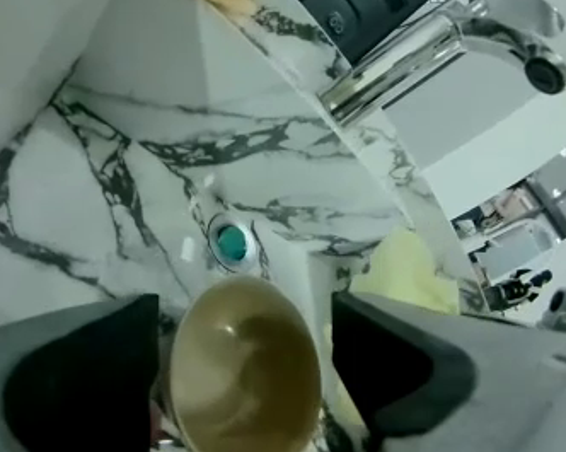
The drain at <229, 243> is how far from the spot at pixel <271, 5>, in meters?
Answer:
About 0.220 meters
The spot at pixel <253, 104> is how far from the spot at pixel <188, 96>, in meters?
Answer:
About 0.049 meters
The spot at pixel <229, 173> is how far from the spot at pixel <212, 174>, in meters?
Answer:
About 0.016 meters
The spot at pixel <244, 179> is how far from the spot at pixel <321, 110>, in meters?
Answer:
About 0.094 meters
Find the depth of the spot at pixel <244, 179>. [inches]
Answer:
About 9.3 inches
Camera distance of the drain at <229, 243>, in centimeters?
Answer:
About 24.0 centimeters
